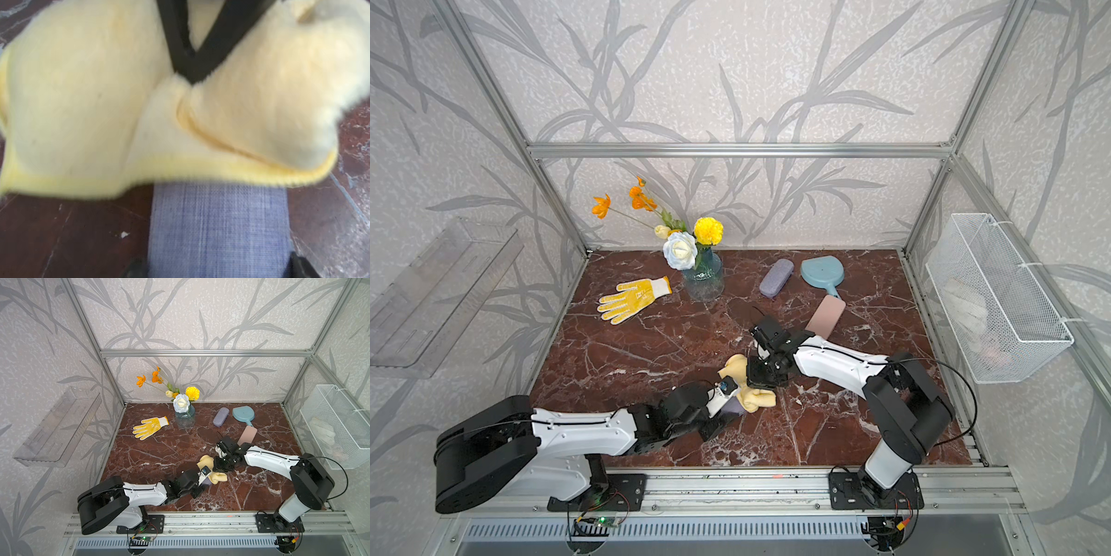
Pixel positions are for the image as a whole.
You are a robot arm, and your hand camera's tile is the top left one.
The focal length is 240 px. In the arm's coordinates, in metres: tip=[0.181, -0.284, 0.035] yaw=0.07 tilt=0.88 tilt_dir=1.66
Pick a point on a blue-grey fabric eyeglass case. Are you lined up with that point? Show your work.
Blue-grey fabric eyeglass case: at (216, 248)
Going straight down, the gripper lands at: (220, 271)
Offset right in the picture ≈ -0.001 m
Offset up in the picture ≈ 0.008 m
Picture right, in the arm's axes = (cos(yaw), sin(yaw)) = (cos(0.07), sin(0.07)) = (0.998, 0.070)
Picture up, in the arm's axes = (-sin(yaw), cos(yaw)) = (-0.070, 0.998)
Move = offset right × picture right + offset up × picture up = -0.001 × (0.998, 0.070) + 0.008 × (-0.070, 0.998) = (-0.002, 0.008) m
Goal = tip + move = (0.181, -0.284) + (-0.002, 0.008) = (0.179, -0.276) m
Length of the move = √((-0.002)² + 0.008²) = 0.008 m
Lined up (within 0.02 m)? 0.008 < 0.02, so yes
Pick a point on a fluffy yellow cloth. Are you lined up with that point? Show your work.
Fluffy yellow cloth: at (175, 91)
Going straight down, the gripper lands at: (220, 271)
Offset right in the picture ≈ -0.017 m
Offset up in the picture ≈ 0.063 m
Picture right, in the arm's axes = (cos(yaw), sin(yaw)) = (cos(0.07), sin(0.07)) = (0.998, 0.070)
Picture up, in the arm's axes = (-sin(yaw), cos(yaw)) = (-0.070, 0.998)
Move = offset right × picture right + offset up × picture up = -0.017 × (0.998, 0.070) + 0.063 × (-0.070, 0.998) = (-0.021, 0.062) m
Goal = tip + move = (0.181, -0.284) + (-0.021, 0.062) = (0.160, -0.222) m
Length of the move = √((-0.021)² + 0.062²) = 0.065 m
Lined up (within 0.02 m)? 0.065 ≥ 0.02, so no
